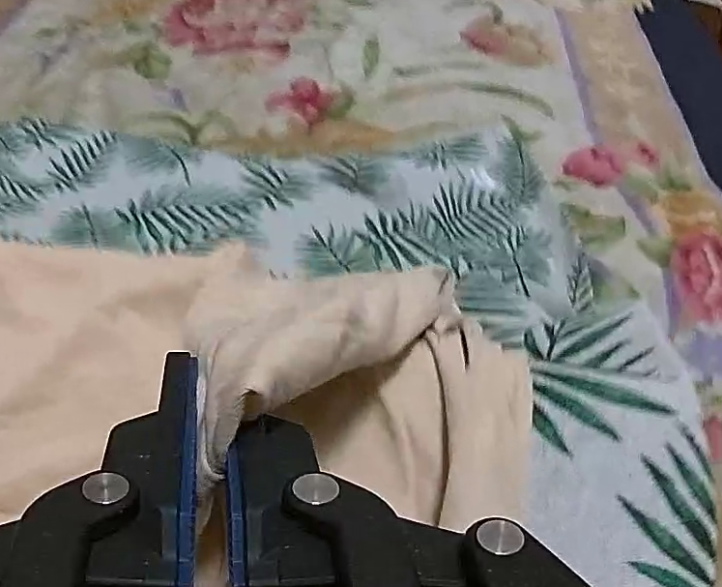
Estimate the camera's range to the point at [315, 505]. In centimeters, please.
about 8.5 centimetres
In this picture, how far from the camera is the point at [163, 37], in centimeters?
about 90.6 centimetres
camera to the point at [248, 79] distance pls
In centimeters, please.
about 83.3 centimetres
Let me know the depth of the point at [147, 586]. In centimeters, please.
about 6.8 centimetres
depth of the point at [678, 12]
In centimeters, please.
about 100.9 centimetres
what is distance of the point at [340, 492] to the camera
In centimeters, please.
about 8.8 centimetres
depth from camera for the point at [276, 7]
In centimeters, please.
about 96.1 centimetres
